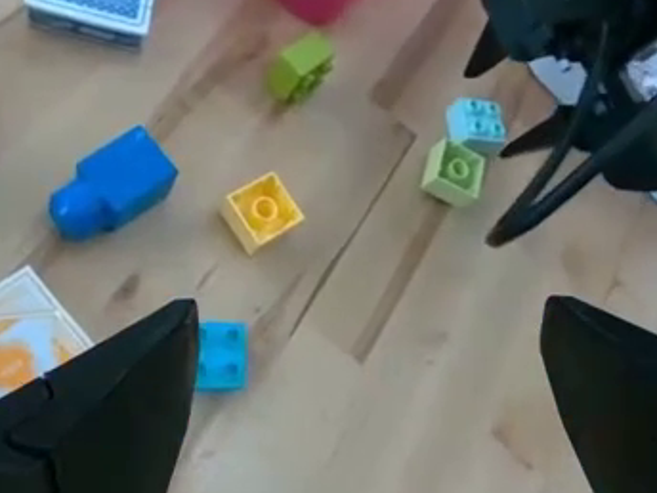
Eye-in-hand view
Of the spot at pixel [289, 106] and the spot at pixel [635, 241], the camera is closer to the spot at pixel [289, 106].
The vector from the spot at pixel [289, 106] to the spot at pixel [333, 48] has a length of 0.060 m.
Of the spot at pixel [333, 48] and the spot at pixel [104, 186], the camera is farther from the spot at pixel [333, 48].
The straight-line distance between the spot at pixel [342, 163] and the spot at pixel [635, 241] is 0.241 m.
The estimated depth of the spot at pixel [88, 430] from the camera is 0.067 m.
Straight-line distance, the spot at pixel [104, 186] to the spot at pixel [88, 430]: 0.244 m.
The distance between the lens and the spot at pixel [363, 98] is 0.409 m.
